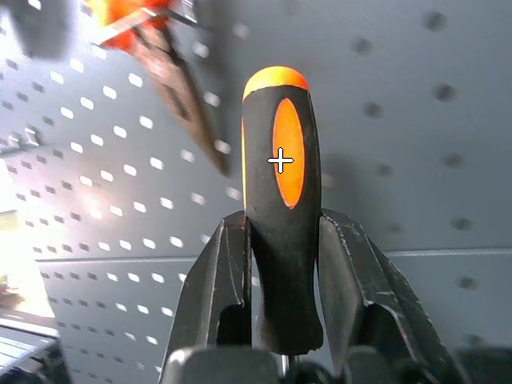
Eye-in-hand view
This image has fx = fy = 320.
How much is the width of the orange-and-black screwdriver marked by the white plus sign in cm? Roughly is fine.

2 cm.

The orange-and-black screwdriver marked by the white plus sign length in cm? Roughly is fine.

8 cm.

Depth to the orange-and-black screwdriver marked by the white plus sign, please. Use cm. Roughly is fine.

9 cm.

